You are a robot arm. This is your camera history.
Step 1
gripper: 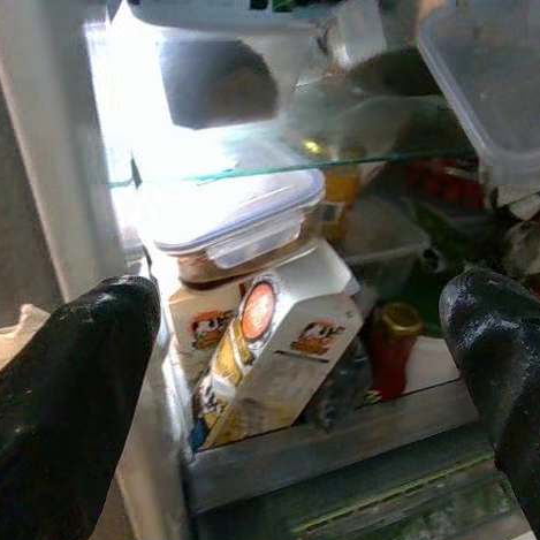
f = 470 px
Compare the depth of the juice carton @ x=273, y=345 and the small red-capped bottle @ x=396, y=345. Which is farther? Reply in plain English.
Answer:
I think the small red-capped bottle.
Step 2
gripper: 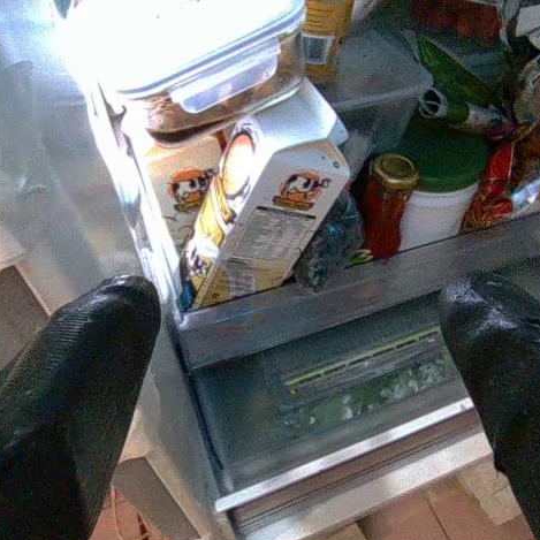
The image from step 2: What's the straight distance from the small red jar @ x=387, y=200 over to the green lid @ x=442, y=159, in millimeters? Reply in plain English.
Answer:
Around 69 millimeters, point to point.
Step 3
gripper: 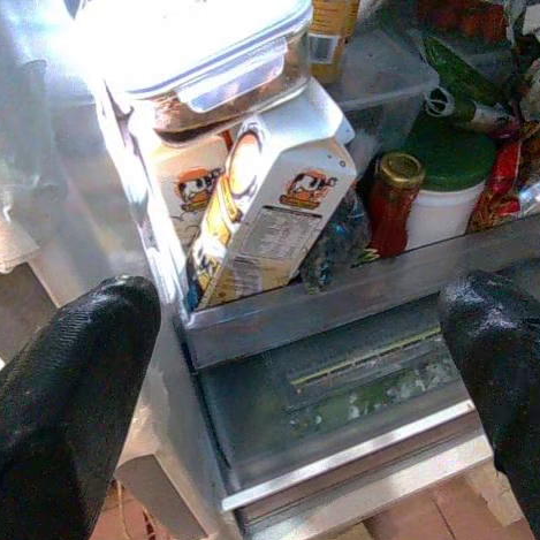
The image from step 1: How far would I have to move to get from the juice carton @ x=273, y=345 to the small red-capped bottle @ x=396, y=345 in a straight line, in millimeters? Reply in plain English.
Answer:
Somewhere around 128 millimeters.
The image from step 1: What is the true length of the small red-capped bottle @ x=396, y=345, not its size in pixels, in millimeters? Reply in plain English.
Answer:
I'd say 88 millimeters.
